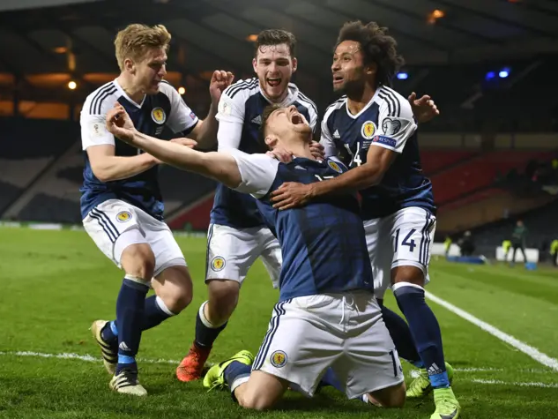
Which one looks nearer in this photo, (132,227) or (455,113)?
(132,227)

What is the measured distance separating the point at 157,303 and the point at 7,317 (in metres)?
3.56

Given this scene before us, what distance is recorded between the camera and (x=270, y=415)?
12.4 ft

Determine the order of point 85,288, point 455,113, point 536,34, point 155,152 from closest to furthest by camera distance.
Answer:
point 155,152 < point 85,288 < point 536,34 < point 455,113

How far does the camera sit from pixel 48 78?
138 ft

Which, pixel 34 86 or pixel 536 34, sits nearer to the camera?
pixel 536 34

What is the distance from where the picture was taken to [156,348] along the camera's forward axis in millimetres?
6650

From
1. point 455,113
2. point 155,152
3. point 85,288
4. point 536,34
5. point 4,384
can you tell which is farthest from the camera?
point 455,113

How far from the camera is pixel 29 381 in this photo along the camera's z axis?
4.70 m

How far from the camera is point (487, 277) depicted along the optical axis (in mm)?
16930

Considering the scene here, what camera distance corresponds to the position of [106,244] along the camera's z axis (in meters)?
4.86

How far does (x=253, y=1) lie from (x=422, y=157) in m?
12.5

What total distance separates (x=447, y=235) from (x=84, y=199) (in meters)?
27.0

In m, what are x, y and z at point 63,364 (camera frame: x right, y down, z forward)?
(-1.55, 1.11, 5.50)

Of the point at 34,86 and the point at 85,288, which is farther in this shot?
the point at 34,86

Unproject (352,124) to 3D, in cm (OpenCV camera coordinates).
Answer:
(45, -52, 470)

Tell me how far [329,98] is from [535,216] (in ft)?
40.7

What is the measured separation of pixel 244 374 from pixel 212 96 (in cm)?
221

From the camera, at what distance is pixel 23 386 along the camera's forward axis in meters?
4.51

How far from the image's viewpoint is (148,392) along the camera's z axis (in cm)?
456

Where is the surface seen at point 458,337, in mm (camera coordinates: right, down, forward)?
(1874, 1332, 7989)

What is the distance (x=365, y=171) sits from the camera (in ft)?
13.8

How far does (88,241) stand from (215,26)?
45.2ft
